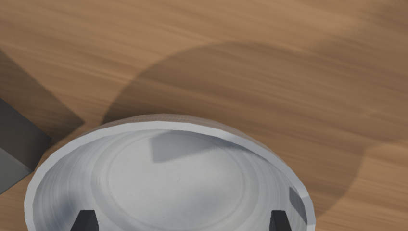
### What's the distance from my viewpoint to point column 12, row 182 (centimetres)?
14.1 cm

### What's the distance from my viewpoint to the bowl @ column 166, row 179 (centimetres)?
16.3 cm

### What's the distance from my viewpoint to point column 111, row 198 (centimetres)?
16.9 cm

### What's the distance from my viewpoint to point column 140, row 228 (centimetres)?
17.9 cm

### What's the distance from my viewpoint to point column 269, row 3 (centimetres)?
12.1 cm

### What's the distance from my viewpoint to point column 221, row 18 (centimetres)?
12.4 cm

